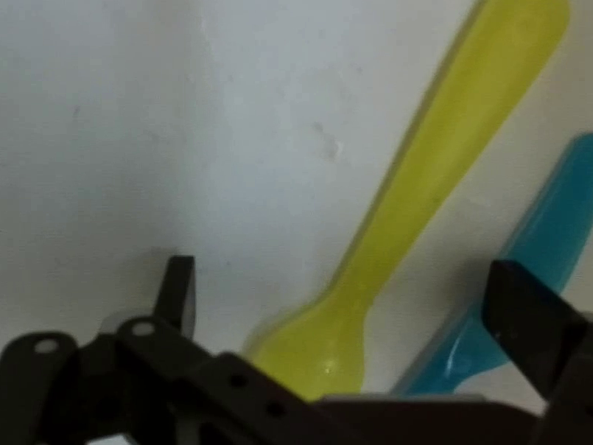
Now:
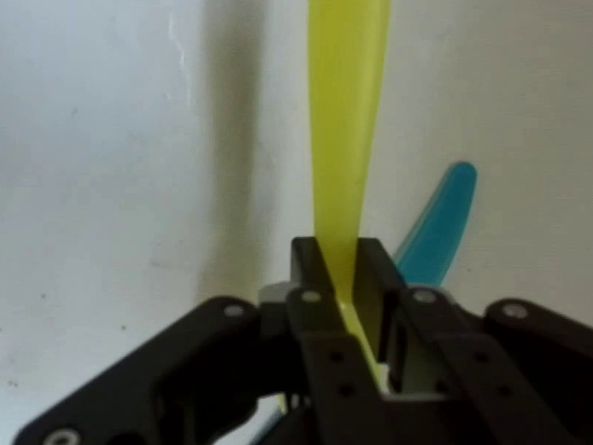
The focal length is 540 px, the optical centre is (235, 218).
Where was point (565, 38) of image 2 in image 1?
out of view
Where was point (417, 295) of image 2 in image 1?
on the gripper
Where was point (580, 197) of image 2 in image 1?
out of view
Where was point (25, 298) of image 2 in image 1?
hidden
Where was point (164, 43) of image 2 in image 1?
[178, 8]
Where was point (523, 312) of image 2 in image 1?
on the gripper
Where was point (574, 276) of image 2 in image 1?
out of view
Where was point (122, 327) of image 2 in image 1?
hidden
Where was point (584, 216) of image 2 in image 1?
out of view
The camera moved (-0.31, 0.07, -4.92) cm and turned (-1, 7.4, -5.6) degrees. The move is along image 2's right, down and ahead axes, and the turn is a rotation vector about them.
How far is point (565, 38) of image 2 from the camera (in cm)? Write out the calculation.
Match in image 1: out of view, so can't triangulate
Estimated depth: about 20.2 cm
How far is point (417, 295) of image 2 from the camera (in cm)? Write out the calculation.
Match in image 1: it moves with the camera, so can't triangulate
Estimated depth: about 12.8 cm
